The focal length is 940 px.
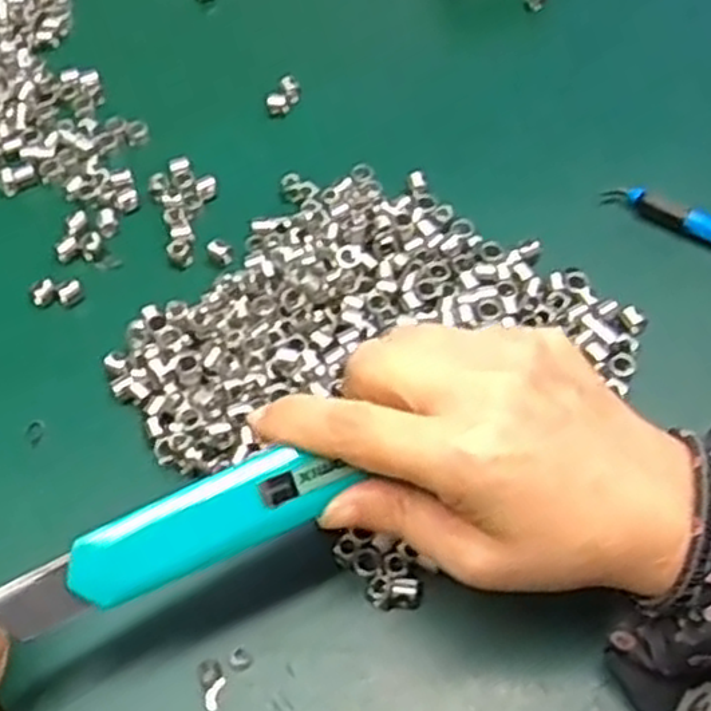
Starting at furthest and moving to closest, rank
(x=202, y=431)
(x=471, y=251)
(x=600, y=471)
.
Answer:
(x=471, y=251), (x=202, y=431), (x=600, y=471)

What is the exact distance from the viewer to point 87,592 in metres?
0.285

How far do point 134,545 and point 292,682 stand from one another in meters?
0.083

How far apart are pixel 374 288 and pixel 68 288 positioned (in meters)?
0.135

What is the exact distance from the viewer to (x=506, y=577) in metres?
0.283

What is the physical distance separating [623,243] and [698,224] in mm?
40

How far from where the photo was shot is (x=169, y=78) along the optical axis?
0.500 m

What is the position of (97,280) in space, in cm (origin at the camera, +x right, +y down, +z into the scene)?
(-11.7, -3.4, 42.8)

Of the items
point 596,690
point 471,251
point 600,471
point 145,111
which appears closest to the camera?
point 600,471

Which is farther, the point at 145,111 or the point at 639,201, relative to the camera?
the point at 145,111

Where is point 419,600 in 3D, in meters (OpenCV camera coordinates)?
(0.023, 0.089, 0.342)

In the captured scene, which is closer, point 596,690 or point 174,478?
point 596,690

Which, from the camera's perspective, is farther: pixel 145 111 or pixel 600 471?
pixel 145 111

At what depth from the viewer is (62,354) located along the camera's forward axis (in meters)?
0.410

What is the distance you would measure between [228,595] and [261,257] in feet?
0.471

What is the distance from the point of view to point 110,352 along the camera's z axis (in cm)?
39.4

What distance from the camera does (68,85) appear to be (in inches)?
19.16

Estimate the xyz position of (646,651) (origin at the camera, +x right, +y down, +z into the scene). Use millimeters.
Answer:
(93, 95, 303)

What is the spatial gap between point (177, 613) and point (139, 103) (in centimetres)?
26.9

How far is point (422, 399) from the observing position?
0.282m

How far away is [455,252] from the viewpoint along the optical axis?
41.4 centimetres

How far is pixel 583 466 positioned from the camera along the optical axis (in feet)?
0.905

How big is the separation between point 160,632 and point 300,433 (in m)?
0.106
